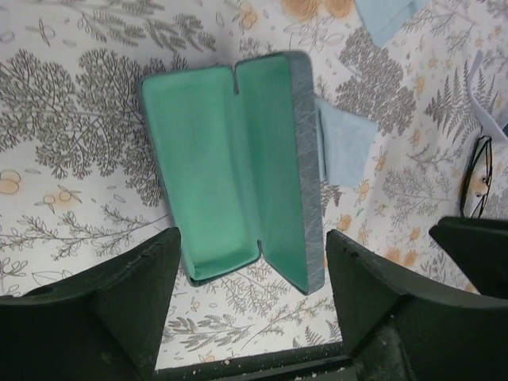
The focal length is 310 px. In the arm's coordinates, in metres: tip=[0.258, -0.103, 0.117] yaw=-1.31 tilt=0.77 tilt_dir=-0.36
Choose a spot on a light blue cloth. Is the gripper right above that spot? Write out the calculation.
Light blue cloth: pixel (346, 134)
Going straight down, the gripper lands at: (185, 187)
Error right in the picture ≈ 0.163 m
Error up in the picture ≈ 0.035 m
Picture right, in the arm's axes = (cos(yaw), sin(yaw)) = (cos(-1.31), sin(-1.31)) = (0.258, -0.966)
Picture up, in the arm's axes = (-sin(yaw), cos(yaw)) = (0.966, 0.258)
Move = error right × picture right + error up × picture up = 0.163 × (0.258, -0.966) + 0.035 × (0.966, 0.258) = (0.076, -0.148) m
Goal = tip + move = (0.258, -0.103) + (0.076, -0.148) = (0.334, -0.251) m
Length of the move = √(0.076² + (-0.148)²) = 0.166 m
Lined up (within 0.02 m)? 0.166 ≥ 0.02, so no
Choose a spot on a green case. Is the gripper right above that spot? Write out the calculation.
Green case: pixel (233, 135)
Going straight down, the gripper lands at: (185, 187)
Error right in the picture ≈ 0.040 m
Error up in the picture ≈ 0.038 m
Picture right, in the arm's axes = (cos(yaw), sin(yaw)) = (cos(-1.31), sin(-1.31)) = (0.258, -0.966)
Picture up, in the arm's axes = (-sin(yaw), cos(yaw)) = (0.966, 0.258)
Move = error right × picture right + error up × picture up = 0.040 × (0.258, -0.966) + 0.038 × (0.966, 0.258) = (0.047, -0.029) m
Goal = tip + move = (0.258, -0.103) + (0.047, -0.029) = (0.305, -0.132) m
Length of the move = √(0.047² + (-0.029)²) = 0.055 m
Lined up (within 0.02 m)? 0.055 ≥ 0.02, so no
